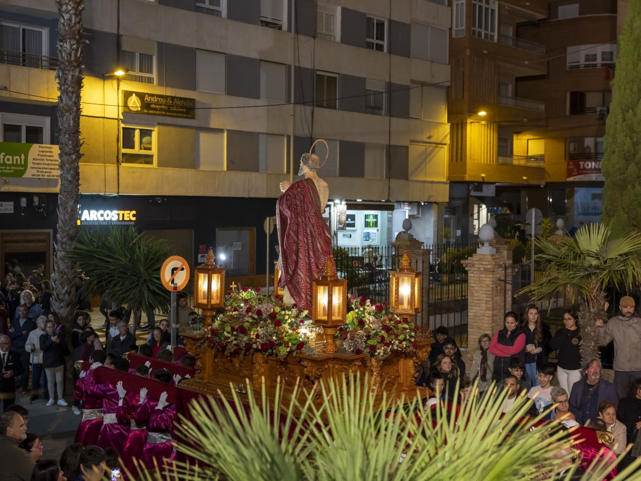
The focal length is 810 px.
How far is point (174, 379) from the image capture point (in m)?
10.5

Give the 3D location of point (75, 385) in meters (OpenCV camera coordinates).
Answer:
(-3.38, 2.00, 11.16)

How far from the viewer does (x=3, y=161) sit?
23.3 m

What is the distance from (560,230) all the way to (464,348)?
31.6 ft

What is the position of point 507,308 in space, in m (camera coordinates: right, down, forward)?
(3.44, 1.25, 15.04)

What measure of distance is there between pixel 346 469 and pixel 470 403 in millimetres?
566

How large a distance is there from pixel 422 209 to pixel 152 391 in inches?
1156

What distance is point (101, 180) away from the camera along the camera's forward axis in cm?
2587

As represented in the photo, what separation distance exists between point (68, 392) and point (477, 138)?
28.2 meters

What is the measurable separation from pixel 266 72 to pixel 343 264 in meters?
12.9

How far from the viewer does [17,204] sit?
80.0 ft

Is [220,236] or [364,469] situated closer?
[364,469]

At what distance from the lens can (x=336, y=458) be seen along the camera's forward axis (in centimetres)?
230

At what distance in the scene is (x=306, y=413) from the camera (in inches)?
108

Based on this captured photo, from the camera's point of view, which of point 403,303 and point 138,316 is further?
point 138,316

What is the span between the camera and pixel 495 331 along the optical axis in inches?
574

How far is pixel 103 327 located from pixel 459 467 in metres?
19.4

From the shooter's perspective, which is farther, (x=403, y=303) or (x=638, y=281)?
(x=638, y=281)

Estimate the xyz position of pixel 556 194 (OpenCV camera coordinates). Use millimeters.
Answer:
(13343, -2579, 46241)

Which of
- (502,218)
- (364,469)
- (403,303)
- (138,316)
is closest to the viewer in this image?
(364,469)

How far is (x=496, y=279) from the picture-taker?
1439cm

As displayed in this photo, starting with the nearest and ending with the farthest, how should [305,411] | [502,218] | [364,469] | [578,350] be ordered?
[364,469] < [305,411] < [578,350] < [502,218]

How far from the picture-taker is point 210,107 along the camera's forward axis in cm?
2853
